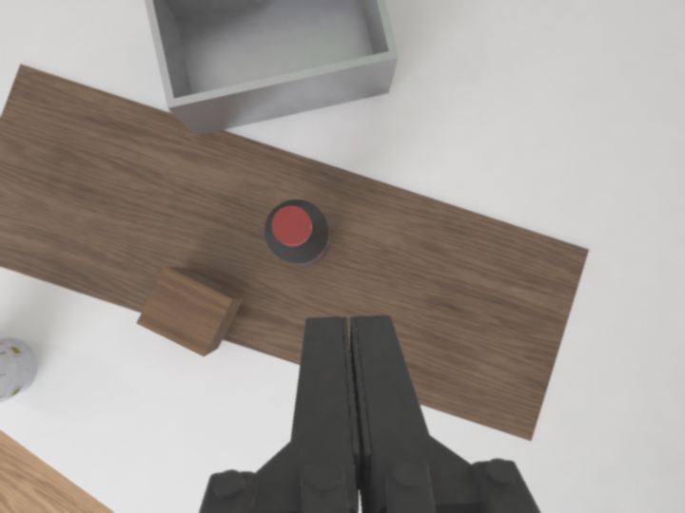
Estimate the distance between the camera and the bin seen at (267, 49).
51.5 cm
Distance between the bin seen at (267, 49) and point (29, 86) please
25.8 cm
Please determine how far apart the bottle seen at (297, 233) and point (267, 429) are.
24.2 cm
What depth does the camera see point (171, 232) at?
50.7 cm
I want to know how far the bottle seen at (297, 233) is from the camera.
36.7 cm
Estimate how far the block seen at (189, 310) lies from point (623, 259) in the physical scene.
44.9 cm
In this picture, how far from the camera is the block seen at (189, 310)?
45.0 cm
Looking at this photo, what's the depth of point (662, 425)?
50.4 cm
